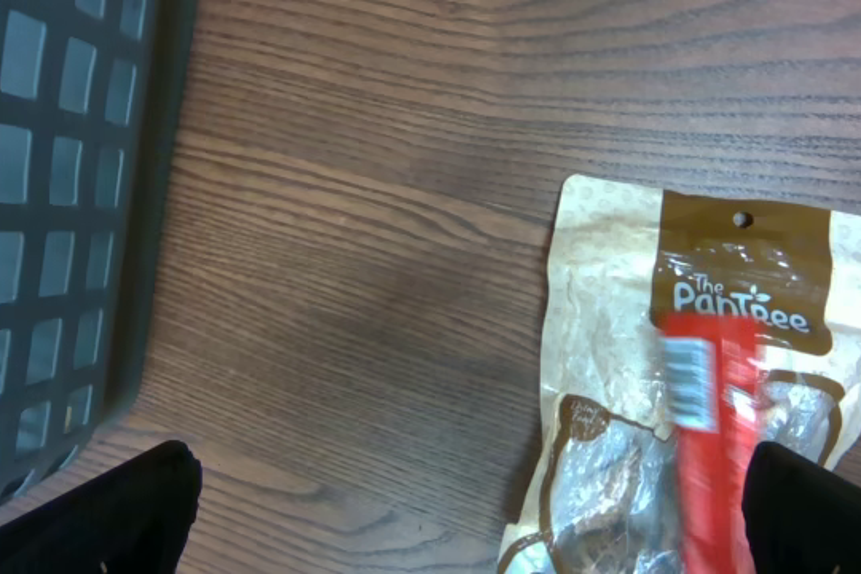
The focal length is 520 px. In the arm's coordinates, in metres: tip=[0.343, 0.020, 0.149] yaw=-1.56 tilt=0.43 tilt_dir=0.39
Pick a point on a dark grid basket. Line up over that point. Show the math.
Dark grid basket: at (66, 64)
Spot straight below the gripper: (514, 340)
Gap right in the picture ≈ -0.158 m
Gap up in the picture ≈ 0.107 m
Picture right, in the arm's axes = (cos(yaw), sin(yaw)) = (cos(-1.56), sin(-1.56)) = (0.011, -1.000)
Picture up, in the arm's axes = (-sin(yaw), cos(yaw)) = (1.000, 0.011)
Move = gap right × picture right + gap up × picture up = -0.158 × (0.011, -1.000) + 0.107 × (1.000, 0.011) = (0.105, 0.159) m
New position = tip + move = (0.343, 0.020) + (0.105, 0.159) = (0.448, 0.179) m
Distance to move = √(0.105² + 0.159²) = 0.191 m
Already lined up (within 0.02 m)? 0.191 ≥ 0.02, so no
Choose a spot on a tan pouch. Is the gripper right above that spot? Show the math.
Tan pouch: at (817, 270)
Spot straight below the gripper: (514, 340)
Gap right in the picture ≈ 0.124 m
Gap up in the picture ≈ 0.036 m
Picture right, in the arm's axes = (cos(yaw), sin(yaw)) = (cos(-1.56), sin(-1.56)) = (0.011, -1.000)
Picture up, in the arm's axes = (-sin(yaw), cos(yaw)) = (1.000, 0.011)
Move = gap right × picture right + gap up × picture up = 0.124 × (0.011, -1.000) + 0.036 × (1.000, 0.011) = (0.037, -0.124) m
New position = tip + move = (0.343, 0.020) + (0.037, -0.124) = (0.380, -0.104) m
Distance to move = √(0.037² + (-0.124)²) = 0.129 m
Lined up (within 0.02 m)? 0.129 ≥ 0.02, so no
